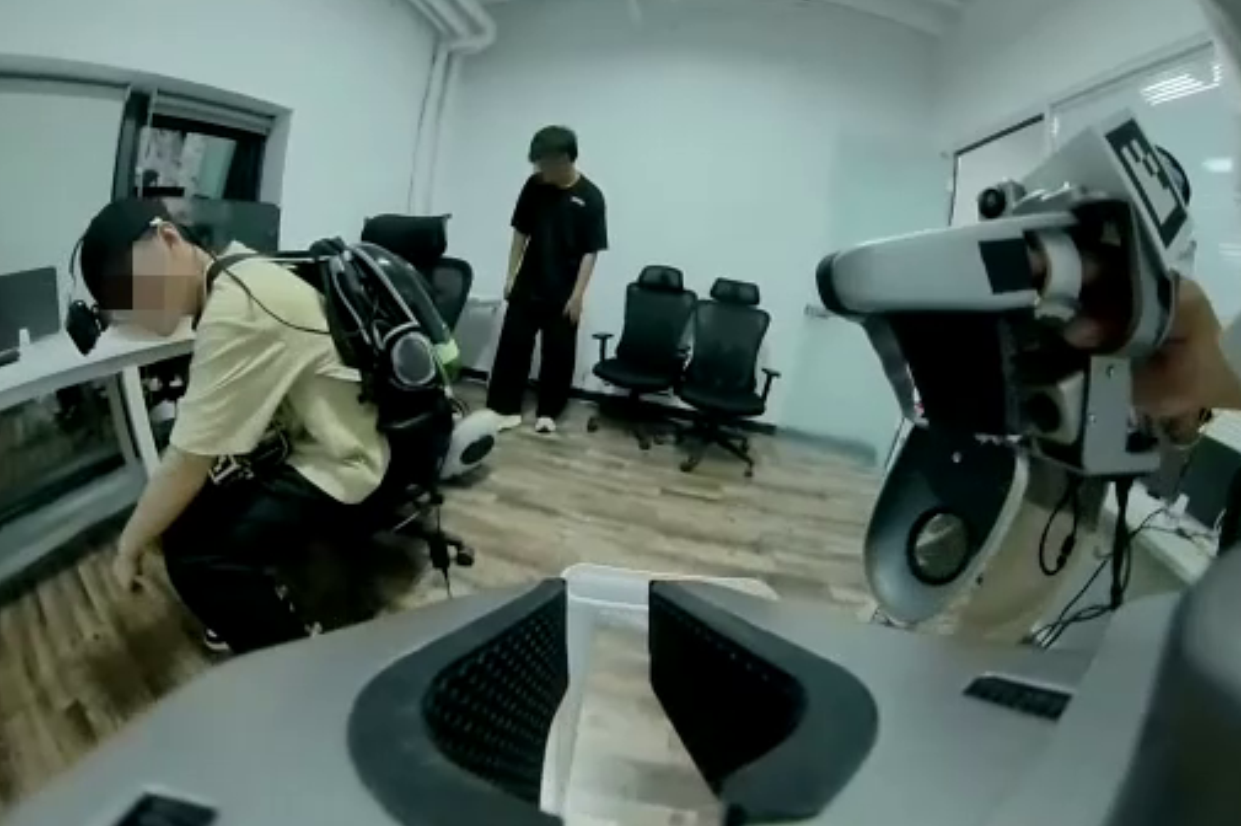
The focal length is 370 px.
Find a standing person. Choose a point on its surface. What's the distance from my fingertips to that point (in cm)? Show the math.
Where the fingertips would meet: pixel (650, 569), depth ~ 11.0 cm
Standing person: pixel (559, 274), depth ~ 196.6 cm
Ahead = object depth - fingertip depth = 196.6 - 11.0 = 185.6 cm
Right of the fingertips ~ -36.9 cm
Down from the fingertips ~ -73.9 cm
Distance = sqrt(ahead**2 + right**2 + down**2) = sqrt(185.6**2 + (-36.9)**2 + (-73.9)**2) = 203.2 cm
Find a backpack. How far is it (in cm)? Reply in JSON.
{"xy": [399, 340], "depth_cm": 74.4}
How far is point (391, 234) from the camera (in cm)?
107.8
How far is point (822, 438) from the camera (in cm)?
263.9
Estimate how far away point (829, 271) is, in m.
0.122
